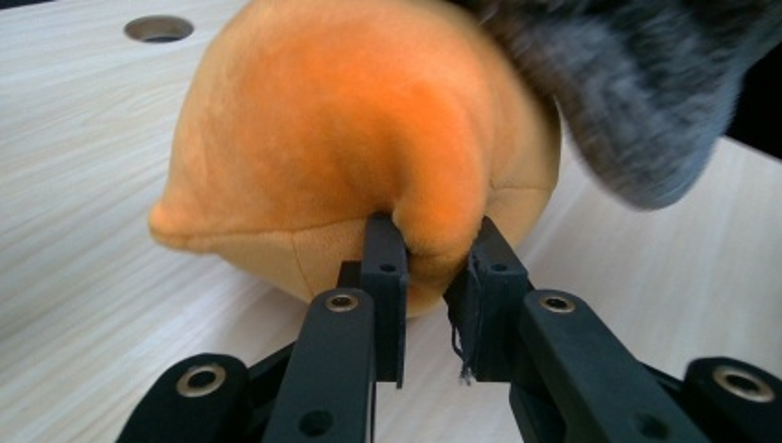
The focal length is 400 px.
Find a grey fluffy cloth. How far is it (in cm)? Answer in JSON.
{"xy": [642, 61], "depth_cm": 10.7}
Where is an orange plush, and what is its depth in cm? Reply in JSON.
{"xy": [362, 113], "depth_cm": 10.0}
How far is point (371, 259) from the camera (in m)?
0.080
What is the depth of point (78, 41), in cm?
28.9
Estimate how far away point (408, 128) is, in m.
0.082
